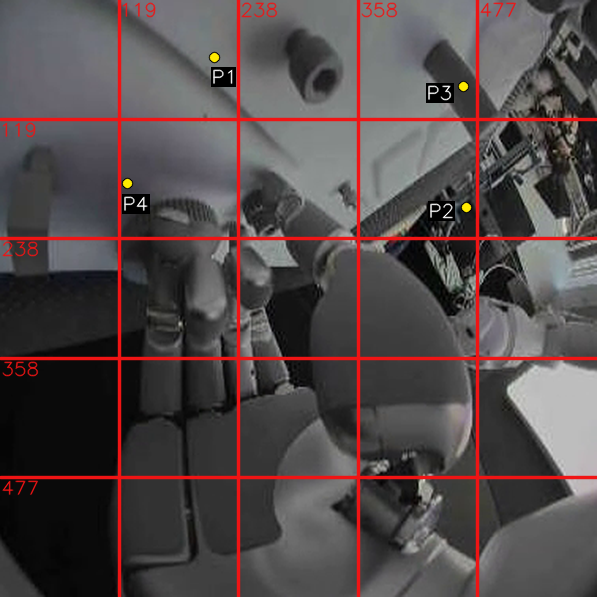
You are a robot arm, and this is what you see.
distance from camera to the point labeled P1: 0.035 m
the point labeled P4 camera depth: 0.064 m
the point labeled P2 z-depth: 0.949 m
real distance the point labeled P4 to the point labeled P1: 0.058 m
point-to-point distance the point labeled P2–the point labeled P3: 1.306 m
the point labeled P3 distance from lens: 0.054 m
